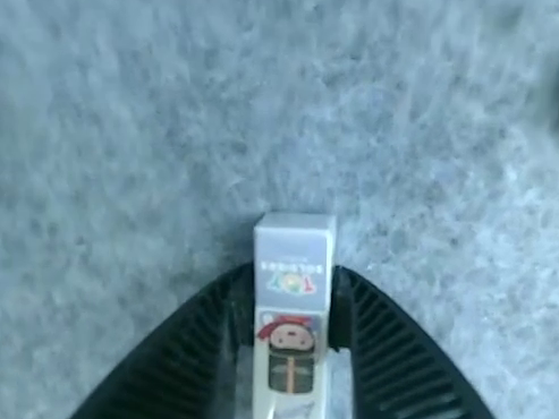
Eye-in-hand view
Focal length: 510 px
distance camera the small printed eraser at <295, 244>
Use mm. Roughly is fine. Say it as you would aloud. One hundred five millimetres
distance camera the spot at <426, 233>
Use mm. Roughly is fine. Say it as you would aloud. One hundred seventeen millimetres
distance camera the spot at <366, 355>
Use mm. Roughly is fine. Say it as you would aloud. Ninety-five millimetres
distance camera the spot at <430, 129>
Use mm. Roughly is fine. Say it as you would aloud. One hundred nine millimetres
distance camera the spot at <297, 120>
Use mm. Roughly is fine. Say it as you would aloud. One hundred eleven millimetres
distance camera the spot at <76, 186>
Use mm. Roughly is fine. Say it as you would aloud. One hundred twenty-one millimetres
